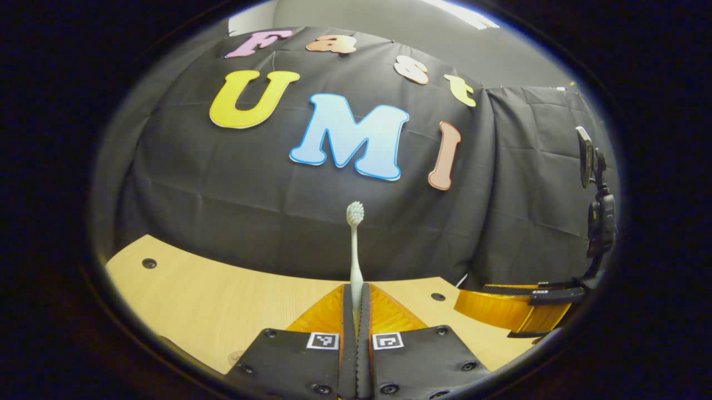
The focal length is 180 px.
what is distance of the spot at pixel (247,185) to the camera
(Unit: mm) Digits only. 539
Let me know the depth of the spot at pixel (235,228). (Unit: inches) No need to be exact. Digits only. 21
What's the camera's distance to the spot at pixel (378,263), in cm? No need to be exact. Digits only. 73
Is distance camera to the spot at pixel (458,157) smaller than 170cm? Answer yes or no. yes
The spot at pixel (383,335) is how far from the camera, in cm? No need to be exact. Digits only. 6
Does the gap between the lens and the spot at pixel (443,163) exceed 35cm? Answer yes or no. yes
